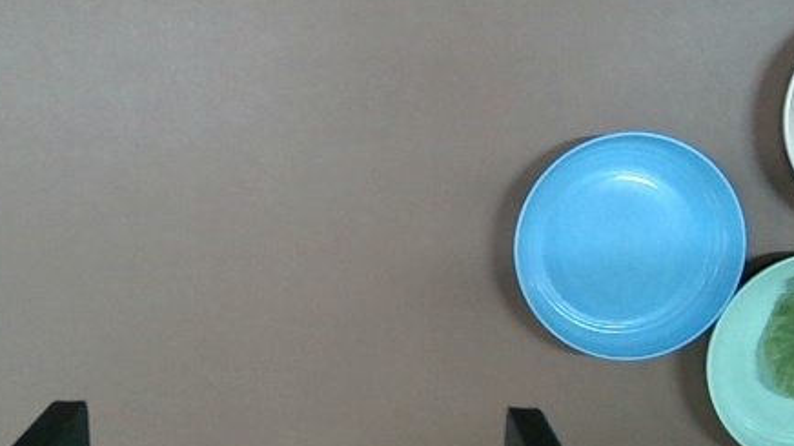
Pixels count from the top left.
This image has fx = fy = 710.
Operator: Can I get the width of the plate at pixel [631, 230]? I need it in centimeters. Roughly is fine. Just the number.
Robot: 20
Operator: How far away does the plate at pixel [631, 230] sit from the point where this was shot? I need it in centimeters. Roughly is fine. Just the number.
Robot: 62
